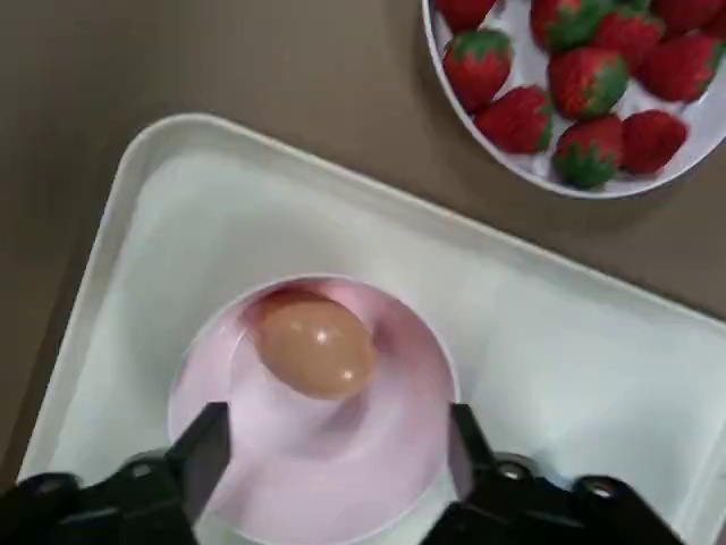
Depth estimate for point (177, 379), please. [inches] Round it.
approximately 7 in
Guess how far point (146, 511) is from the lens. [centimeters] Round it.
approximately 8 cm
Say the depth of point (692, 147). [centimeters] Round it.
approximately 22 cm
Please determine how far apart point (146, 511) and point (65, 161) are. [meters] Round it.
approximately 0.17 m
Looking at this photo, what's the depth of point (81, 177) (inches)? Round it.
approximately 8 in
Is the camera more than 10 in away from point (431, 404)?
nope
